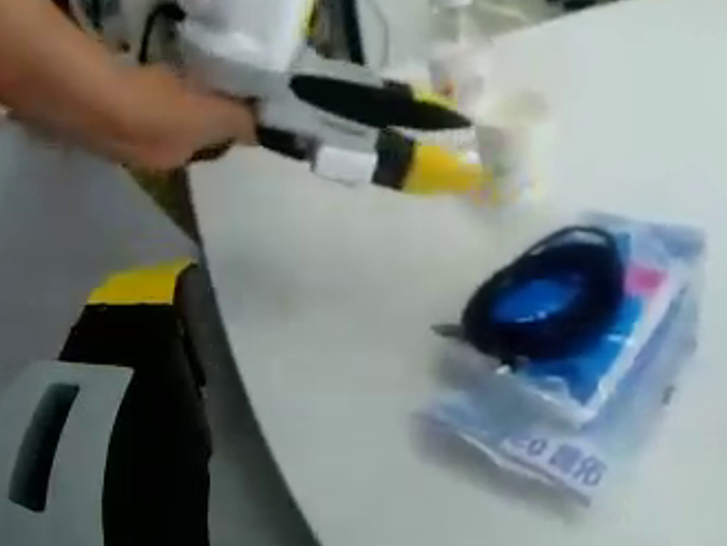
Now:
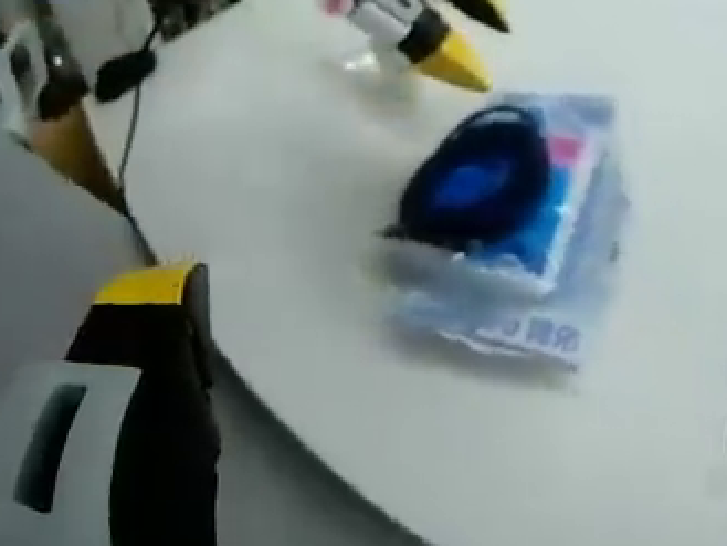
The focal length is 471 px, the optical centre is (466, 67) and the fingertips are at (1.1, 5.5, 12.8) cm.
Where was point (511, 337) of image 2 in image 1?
[533, 457]
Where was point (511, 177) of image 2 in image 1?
[580, 299]
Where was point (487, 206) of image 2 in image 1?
[547, 324]
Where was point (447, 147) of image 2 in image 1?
[525, 259]
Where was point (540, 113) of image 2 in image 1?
[626, 239]
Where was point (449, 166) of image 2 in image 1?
[522, 279]
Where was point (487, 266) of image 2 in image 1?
[531, 384]
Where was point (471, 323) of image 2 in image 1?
[498, 435]
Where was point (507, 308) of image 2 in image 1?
[539, 428]
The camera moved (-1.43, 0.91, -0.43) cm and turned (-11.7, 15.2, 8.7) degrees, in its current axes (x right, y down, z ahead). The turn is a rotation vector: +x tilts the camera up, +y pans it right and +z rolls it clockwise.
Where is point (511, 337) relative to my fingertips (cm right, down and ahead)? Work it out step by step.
Match in image 1: (533, 457)
Lens distortion: too large to triangulate
Depth by eye ≈ 20.9 cm
Right of the camera ≈ 2.3 cm
Down from the camera ≈ 13.7 cm
From the fingertips = (right, down, depth) − fingertips = (2.3, 13.7, 20.9) − (1.1, 5.5, 12.8) = (1.2, 8.2, 8.1) cm
Would closing now pinch that exact spot? no
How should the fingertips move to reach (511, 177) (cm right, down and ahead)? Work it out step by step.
Match in image 1: (580, 299)
Lens distortion: too large to triangulate
Depth by eye ≈ 27.2 cm
Right of the camera ≈ 2.7 cm
Down from the camera ≈ 6.6 cm
From the fingertips = (right, down, depth) − fingertips = (2.7, 6.6, 27.2) − (1.1, 5.5, 12.8) = (1.6, 1.1, 14.4) cm
Would closing now pinch that exact spot? no
